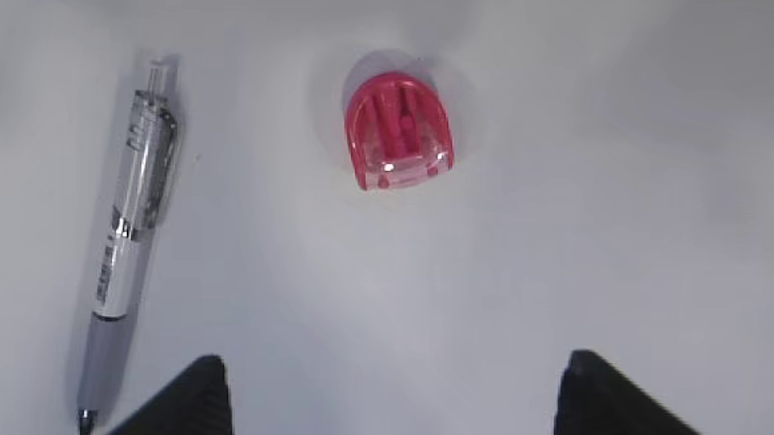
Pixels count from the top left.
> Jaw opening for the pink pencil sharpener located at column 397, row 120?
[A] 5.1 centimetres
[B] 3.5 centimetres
B
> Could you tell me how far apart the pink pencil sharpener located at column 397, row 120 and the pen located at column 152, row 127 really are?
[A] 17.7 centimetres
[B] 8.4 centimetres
B
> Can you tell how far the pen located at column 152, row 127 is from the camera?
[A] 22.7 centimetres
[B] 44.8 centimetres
A
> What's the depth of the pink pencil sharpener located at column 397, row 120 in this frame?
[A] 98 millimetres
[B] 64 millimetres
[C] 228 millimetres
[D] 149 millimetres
C
